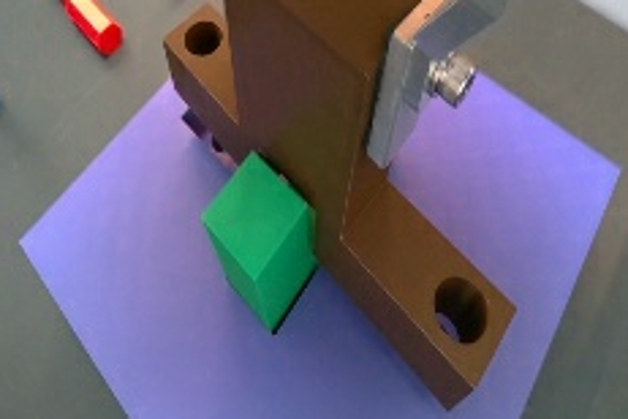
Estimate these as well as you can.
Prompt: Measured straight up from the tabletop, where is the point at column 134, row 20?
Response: 0.0 inches

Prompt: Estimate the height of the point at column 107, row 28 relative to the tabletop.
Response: 0.7 inches

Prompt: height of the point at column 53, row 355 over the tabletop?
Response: 0.0 inches

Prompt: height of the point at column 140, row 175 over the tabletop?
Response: 2.1 inches

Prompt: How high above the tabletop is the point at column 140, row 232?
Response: 2.1 inches

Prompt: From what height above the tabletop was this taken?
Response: 10.1 inches

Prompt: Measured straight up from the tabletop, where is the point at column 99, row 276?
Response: 2.1 inches

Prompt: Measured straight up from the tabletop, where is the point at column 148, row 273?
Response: 2.1 inches

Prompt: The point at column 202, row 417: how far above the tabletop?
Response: 2.1 inches

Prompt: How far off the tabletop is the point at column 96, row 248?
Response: 2.1 inches

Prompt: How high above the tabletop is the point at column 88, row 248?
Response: 2.1 inches

